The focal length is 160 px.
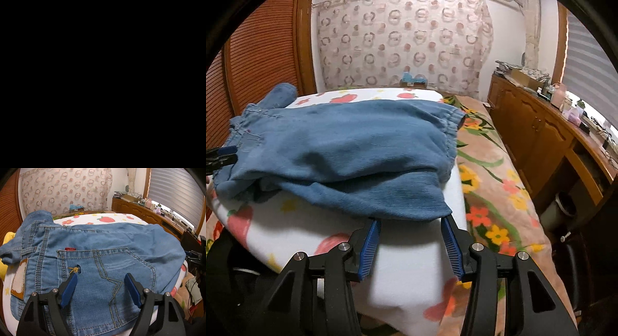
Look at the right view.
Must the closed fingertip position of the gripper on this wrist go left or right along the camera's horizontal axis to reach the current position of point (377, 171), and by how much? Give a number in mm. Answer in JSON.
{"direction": "left", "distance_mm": 24}

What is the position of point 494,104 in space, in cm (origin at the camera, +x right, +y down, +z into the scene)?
(107.9, -92.5, 168.2)

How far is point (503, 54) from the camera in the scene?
1371 millimetres

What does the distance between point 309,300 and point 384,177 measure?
94 millimetres

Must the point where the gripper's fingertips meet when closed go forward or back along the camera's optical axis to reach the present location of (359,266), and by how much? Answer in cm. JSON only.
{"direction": "back", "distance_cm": 6.4}

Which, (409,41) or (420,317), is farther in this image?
(409,41)

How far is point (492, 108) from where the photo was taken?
1733 millimetres

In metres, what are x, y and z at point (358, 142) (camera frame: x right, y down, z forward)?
(-0.038, -0.028, 0.118)

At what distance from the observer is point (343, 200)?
106 mm

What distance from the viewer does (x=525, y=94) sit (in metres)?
1.04

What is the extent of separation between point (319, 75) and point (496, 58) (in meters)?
2.52

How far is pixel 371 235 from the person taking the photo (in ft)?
0.30

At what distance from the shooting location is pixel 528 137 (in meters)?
1.08

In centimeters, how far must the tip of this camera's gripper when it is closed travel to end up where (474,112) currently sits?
117.4

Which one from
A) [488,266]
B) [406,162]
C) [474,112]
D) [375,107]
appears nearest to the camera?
[488,266]

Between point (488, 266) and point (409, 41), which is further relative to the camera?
point (409, 41)

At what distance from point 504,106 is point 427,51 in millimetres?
1164

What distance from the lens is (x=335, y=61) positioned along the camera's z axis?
1688mm

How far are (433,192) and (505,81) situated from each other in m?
1.97

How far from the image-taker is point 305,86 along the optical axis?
1.17m

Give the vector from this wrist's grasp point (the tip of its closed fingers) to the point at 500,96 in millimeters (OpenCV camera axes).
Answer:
(1077, -993, 1352)

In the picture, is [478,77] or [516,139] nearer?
[516,139]

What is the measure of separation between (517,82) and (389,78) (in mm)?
1618

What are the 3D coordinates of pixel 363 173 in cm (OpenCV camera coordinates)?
(-3.3, -0.3, 11.3)

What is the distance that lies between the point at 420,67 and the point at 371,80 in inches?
28.00

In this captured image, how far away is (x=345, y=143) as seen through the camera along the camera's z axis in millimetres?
116

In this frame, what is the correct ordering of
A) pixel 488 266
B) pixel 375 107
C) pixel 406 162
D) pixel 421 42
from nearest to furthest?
1. pixel 488 266
2. pixel 406 162
3. pixel 375 107
4. pixel 421 42
